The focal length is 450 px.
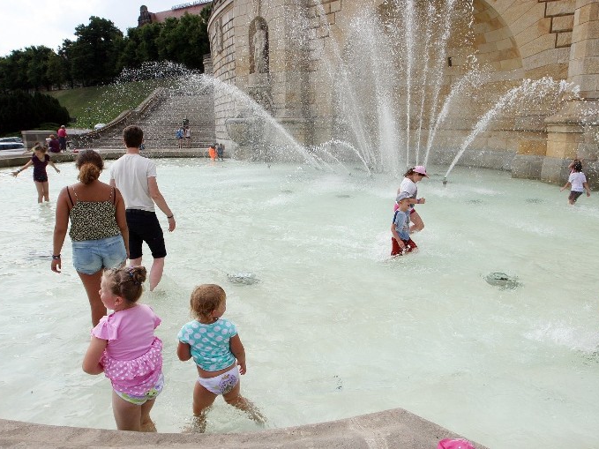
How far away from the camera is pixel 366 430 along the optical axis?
1.78m

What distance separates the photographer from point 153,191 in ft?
13.1

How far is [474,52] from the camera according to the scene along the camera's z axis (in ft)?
44.9

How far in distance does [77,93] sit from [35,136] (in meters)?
46.9

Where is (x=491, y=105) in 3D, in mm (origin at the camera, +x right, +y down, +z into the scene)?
(6018, -3726, 13630)

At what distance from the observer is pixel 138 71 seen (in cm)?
6332

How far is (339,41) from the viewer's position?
552 inches

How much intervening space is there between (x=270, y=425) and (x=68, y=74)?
251 feet

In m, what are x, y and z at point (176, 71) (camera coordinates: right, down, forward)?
(-15.61, -19.53, 57.84)

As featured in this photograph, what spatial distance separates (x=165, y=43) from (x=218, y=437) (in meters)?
64.8

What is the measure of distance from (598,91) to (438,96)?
694 centimetres

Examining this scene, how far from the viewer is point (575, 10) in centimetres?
930

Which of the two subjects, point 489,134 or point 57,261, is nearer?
point 57,261

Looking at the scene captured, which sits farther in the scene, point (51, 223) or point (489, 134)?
point (489, 134)

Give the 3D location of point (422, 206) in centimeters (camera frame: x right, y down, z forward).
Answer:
(222, -32, 793)

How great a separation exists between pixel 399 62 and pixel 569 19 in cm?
669

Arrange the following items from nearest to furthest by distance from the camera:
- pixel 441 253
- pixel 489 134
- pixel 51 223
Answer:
pixel 441 253, pixel 51 223, pixel 489 134

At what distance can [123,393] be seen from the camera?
2.30 metres

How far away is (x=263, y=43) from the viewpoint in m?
15.7

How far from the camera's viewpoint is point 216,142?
23.2 m

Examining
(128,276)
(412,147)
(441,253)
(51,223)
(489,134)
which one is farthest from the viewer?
(412,147)

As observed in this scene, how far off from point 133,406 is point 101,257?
1.47 metres

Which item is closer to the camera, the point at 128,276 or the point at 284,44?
the point at 128,276
